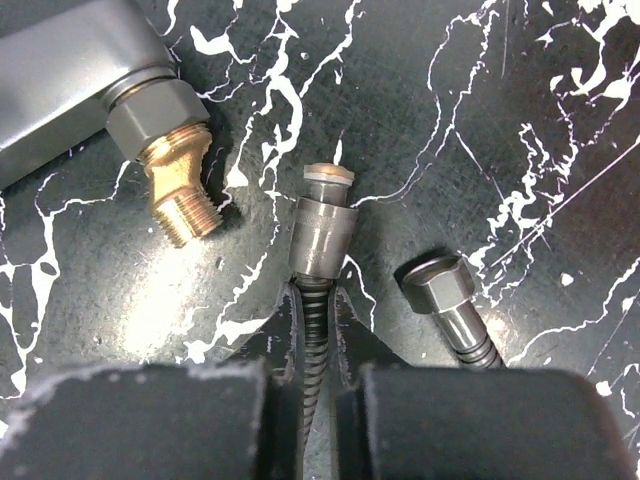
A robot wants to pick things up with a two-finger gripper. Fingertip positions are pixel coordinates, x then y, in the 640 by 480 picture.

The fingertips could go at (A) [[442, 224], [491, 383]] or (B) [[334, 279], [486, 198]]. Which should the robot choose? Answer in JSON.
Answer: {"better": "A", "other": "slips"}

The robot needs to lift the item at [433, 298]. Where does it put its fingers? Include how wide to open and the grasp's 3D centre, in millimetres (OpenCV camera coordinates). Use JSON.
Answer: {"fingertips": [[392, 340], [498, 291]], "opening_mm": 44, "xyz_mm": [46, 27, 148]}

